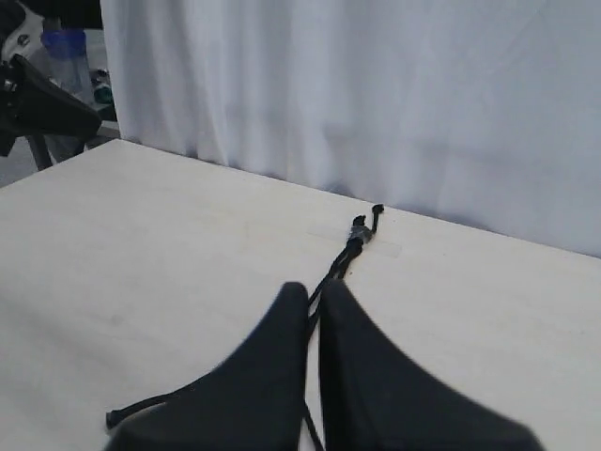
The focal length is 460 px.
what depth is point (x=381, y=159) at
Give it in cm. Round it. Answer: 72 centimeters
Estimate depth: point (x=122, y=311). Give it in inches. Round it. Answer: 21 inches
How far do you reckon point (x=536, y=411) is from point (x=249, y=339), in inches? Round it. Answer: 17 inches
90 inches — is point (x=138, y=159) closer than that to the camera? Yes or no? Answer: yes
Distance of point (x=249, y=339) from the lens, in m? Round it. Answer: 0.08 meters
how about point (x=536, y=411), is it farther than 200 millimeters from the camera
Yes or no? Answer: yes
